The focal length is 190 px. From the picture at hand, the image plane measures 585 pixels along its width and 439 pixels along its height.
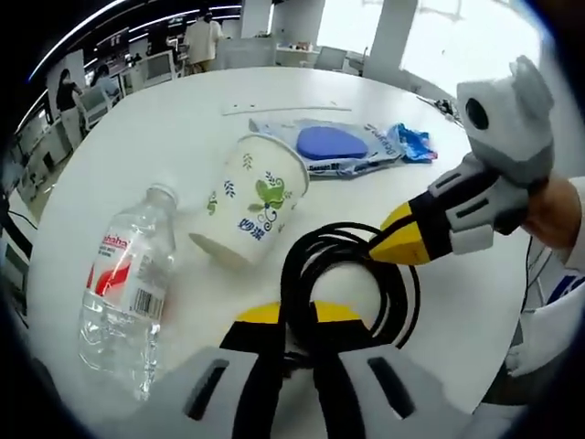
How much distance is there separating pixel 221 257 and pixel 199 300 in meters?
0.038

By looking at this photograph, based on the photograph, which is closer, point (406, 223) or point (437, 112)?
point (406, 223)

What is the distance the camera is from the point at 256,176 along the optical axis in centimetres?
11.6

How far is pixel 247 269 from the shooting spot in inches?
5.55

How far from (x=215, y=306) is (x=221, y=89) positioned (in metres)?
0.528

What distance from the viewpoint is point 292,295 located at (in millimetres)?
120

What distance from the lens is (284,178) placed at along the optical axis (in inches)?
5.00

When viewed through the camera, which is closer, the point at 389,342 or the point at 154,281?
the point at 154,281

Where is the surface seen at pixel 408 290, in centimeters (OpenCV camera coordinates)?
(9.9, 6.6, 14.5)

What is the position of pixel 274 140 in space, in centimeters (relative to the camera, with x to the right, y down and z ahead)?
(-1.7, -5.4, 12.7)

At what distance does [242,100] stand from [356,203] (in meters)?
0.341

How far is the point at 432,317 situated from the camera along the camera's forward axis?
0.129 m

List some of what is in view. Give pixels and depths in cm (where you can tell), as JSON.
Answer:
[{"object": "paper cup", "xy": [256, 196], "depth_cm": 11.2}, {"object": "thin white strip", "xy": [283, 108], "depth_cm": 33.8}, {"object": "coiled black cable", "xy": [291, 265]}, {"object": "small blue packet", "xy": [413, 142], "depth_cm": 31.6}, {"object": "wipes pack", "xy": [329, 145], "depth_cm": 24.0}, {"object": "clear bottle", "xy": [124, 283]}]

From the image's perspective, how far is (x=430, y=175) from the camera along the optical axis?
27.5 cm

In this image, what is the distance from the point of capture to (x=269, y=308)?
0.100 metres

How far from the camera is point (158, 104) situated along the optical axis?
0.341m

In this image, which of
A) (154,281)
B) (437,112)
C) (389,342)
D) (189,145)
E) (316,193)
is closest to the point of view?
(154,281)

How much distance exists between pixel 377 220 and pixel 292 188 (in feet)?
0.349
